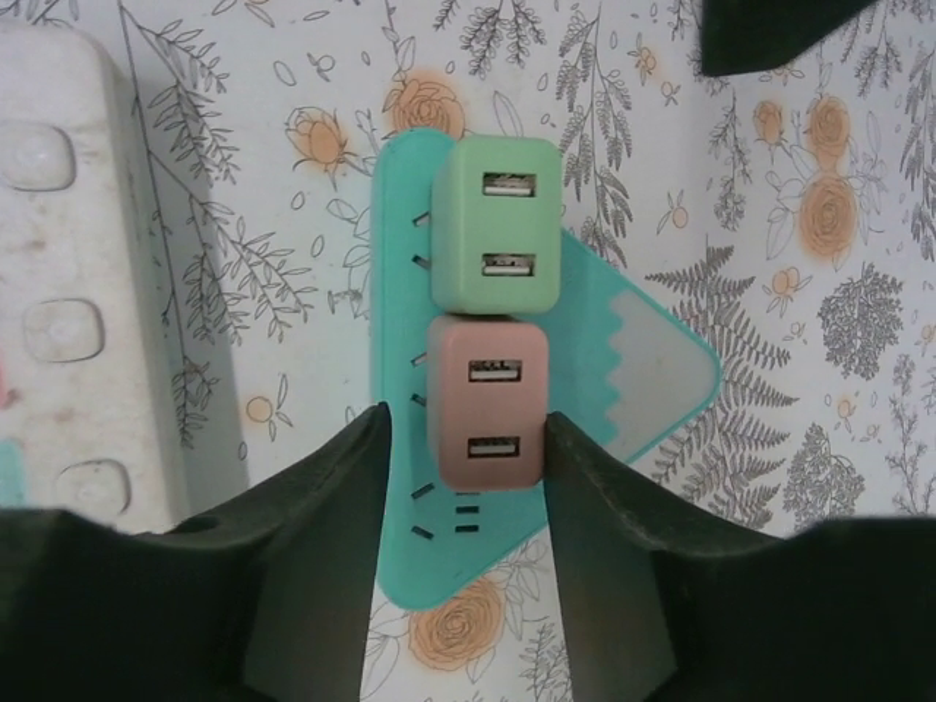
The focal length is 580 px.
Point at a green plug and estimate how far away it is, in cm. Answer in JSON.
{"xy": [495, 228], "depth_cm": 12.9}
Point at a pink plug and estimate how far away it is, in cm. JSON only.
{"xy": [490, 405], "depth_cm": 13.3}
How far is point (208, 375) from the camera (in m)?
0.18
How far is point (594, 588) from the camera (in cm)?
8.5
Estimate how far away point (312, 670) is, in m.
0.08
